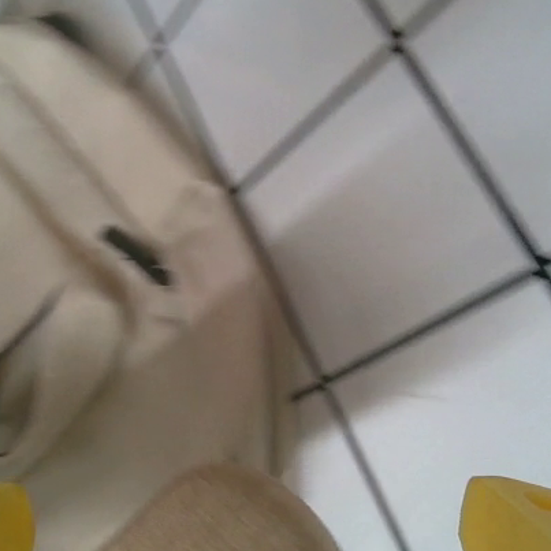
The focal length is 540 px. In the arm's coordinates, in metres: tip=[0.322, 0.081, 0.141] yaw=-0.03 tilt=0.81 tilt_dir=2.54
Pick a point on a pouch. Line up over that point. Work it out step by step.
Pouch: at (90, 263)
Spot straight below the gripper: (491, 383)
Offset right in the image ≈ -0.186 m
Offset up in the image ≈ 0.049 m
Image right, in the arm's axes = (cos(yaw), sin(yaw)) = (cos(-0.03), sin(-0.03)) = (1.000, -0.030)
Image up, in the arm's axes = (-sin(yaw), cos(yaw)) = (0.030, 1.000)
Move = offset right * image right + offset up * image up = -0.186 * (1.000, -0.030) + 0.049 * (0.030, 1.000) = (-0.185, 0.055) m
New position = tip + move = (0.322, 0.081) + (-0.185, 0.055) = (0.137, 0.136) m
Distance to move = sqrt((-0.185)^2 + 0.055^2) = 0.193 m
Lined up already (within 0.02 m)? 0.193 >= 0.02, so no
